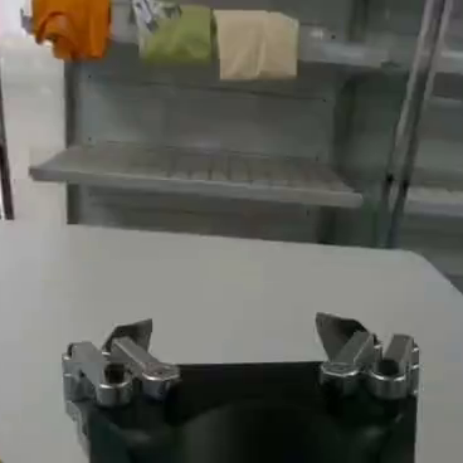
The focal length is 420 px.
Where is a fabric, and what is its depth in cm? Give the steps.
Position in the image: (257, 34)
Opposite edges: (218, 45), (297, 45)
Size in pixels = 297 − 218 = 79 px
Real size ≈ 19.0 cm
Distance = focal length × real size ÷ size in pixels = 420 × 19.0 ÷ 79 = 101.0 cm
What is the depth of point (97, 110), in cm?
140.3
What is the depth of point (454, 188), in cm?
131.2
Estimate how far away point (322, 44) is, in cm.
101.9
